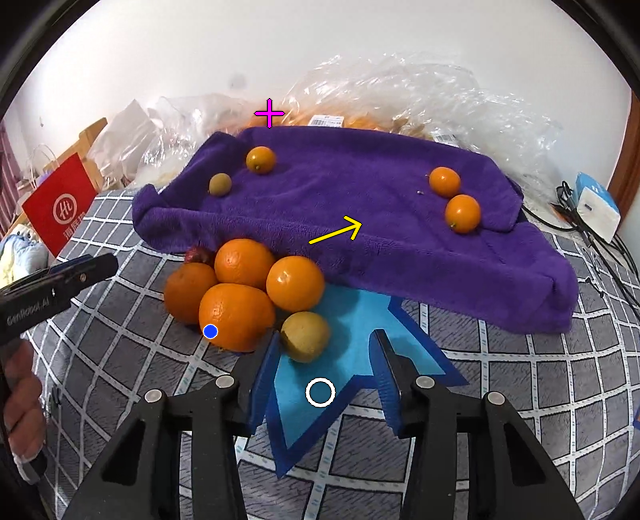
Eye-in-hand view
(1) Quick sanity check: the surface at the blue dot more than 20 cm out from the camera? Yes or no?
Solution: No.
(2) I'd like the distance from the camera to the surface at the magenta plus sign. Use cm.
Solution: Roughly 34.8 cm.
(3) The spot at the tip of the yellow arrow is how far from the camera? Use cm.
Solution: Roughly 19.2 cm.
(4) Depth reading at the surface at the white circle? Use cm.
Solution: Roughly 11.7 cm.
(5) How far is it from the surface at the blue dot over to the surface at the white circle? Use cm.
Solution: Roughly 6.4 cm.
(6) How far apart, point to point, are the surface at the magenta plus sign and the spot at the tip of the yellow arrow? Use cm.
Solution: Roughly 30.4 cm.
